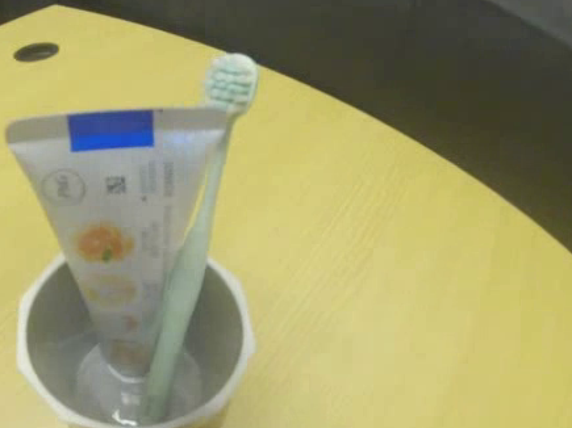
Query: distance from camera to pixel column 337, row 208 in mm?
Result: Pixel column 337, row 208 sits about 334 millimeters away.
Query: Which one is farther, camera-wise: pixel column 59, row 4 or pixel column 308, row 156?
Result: Pixel column 59, row 4 is deeper.
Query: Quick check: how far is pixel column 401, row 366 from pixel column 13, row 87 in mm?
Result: Approximately 454 millimeters.
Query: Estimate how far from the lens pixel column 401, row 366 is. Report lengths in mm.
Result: Maybe 253 millimeters.
